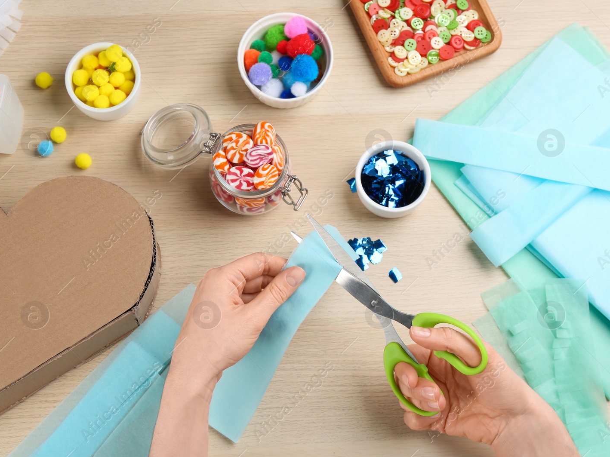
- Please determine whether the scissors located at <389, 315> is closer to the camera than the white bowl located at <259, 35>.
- yes
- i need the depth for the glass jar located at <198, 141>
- The camera is 60 centimetres from the glass jar located at <198, 141>.
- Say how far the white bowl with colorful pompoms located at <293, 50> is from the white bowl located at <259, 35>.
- My estimate is 4 centimetres.
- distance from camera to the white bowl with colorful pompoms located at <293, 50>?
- 61 centimetres or so.
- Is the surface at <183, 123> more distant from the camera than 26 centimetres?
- yes
